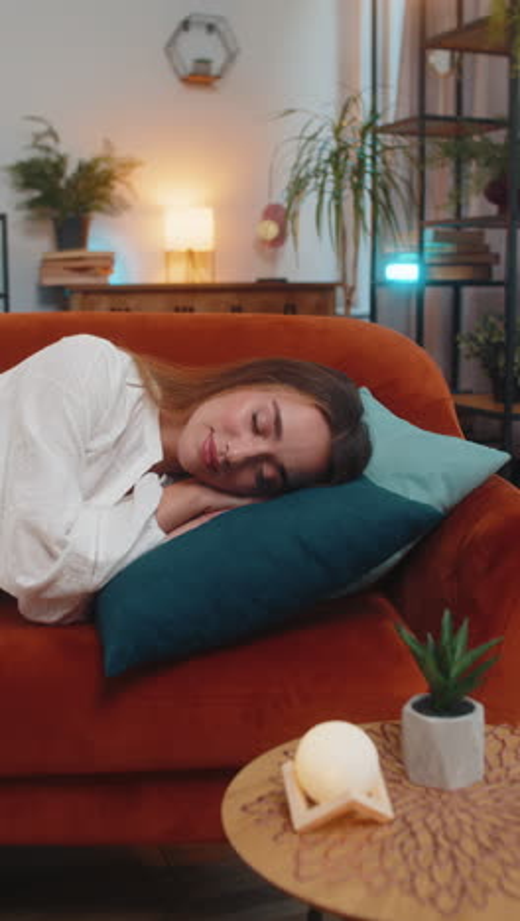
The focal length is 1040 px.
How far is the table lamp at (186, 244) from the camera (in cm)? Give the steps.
Edge pixels: (189, 206), (189, 283)
Physical span ≈ 36.7 cm
Apparent span = 283 − 206 = 77 px
Distance = focal length × physical span ÷ apparent span = 1040 × 36.7 ÷ 77 = 495.7 cm
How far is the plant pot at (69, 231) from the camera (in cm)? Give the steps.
Edge pixels: (53, 233), (88, 233)
Physical span ≈ 16.1 cm
Apparent span = 88 − 53 = 35 px
Distance = focal length × physical span ÷ apparent span = 1040 × 16.1 ÷ 35 = 478.4 cm
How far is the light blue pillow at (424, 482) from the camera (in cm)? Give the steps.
Edge pixels: (362, 388), (362, 587)
Physical span ≈ 30.3 cm
Apparent span = 587 − 388 = 199 px
Distance = focal length × physical span ÷ apparent span = 1040 × 30.3 ÷ 199 = 158.4 cm
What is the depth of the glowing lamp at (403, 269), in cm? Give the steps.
Edge pixels: (383, 268), (419, 268)
Physical span ≈ 15.7 cm
Apparent span = 419 − 383 = 36 px
Distance = focal length × physical span ÷ apparent span = 1040 × 15.7 ÷ 36 = 453.6 cm
